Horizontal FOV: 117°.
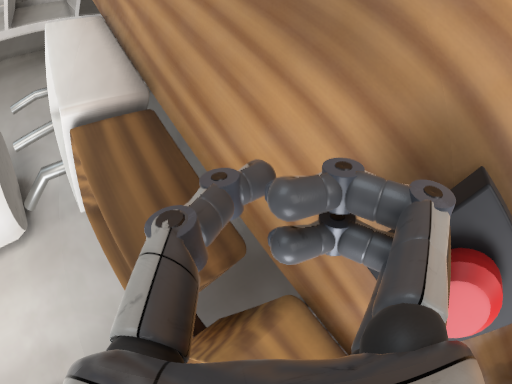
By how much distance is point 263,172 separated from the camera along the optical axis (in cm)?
11.7

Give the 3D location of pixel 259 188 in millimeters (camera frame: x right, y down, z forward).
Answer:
(2, -2, 115)

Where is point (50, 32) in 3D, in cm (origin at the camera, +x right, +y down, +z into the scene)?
(-43.4, -33.7, 32.5)

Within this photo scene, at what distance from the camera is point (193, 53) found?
0.873 feet

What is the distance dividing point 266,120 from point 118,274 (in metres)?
0.417

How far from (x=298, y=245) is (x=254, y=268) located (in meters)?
1.186

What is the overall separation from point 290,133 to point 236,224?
113.3cm

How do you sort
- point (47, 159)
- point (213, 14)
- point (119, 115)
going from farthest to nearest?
1. point (47, 159)
2. point (119, 115)
3. point (213, 14)

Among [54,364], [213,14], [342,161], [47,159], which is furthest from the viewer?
[47,159]

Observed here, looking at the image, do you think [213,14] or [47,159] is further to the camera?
[47,159]

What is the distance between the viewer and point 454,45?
102 millimetres

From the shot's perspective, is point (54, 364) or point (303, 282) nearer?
point (303, 282)

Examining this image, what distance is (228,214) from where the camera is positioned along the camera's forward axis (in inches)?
4.03

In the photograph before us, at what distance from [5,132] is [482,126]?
1796mm

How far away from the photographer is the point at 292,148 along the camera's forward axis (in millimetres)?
222

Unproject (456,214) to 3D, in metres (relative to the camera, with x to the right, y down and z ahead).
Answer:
(0.097, 0.011, 0.094)

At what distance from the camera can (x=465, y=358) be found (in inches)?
0.90

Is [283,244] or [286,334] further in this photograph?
[286,334]

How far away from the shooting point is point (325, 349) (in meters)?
0.248

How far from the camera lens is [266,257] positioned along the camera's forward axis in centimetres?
128.8

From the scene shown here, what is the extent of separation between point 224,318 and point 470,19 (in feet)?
1.725

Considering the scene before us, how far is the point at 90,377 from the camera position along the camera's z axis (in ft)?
0.089

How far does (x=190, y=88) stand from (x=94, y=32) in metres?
0.346
